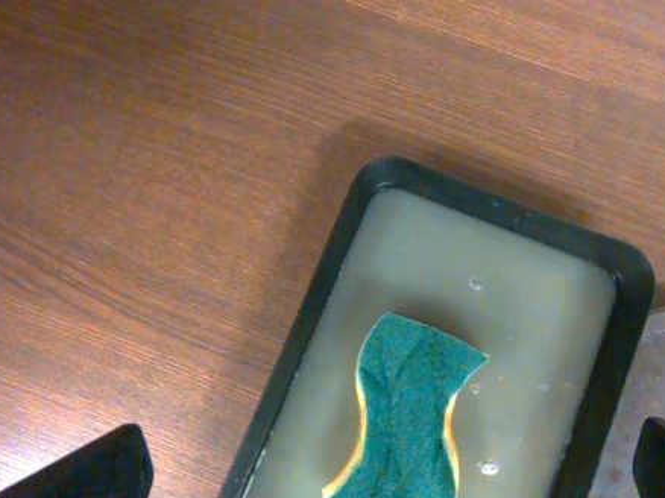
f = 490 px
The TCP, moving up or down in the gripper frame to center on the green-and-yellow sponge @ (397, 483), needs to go 6.0 inches down.
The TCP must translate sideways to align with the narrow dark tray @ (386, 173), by 0.2 inches left.
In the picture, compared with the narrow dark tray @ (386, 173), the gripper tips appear lower.
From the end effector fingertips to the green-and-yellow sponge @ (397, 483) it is 7.8 inches.
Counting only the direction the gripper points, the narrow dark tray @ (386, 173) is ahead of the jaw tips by 9.6 inches.
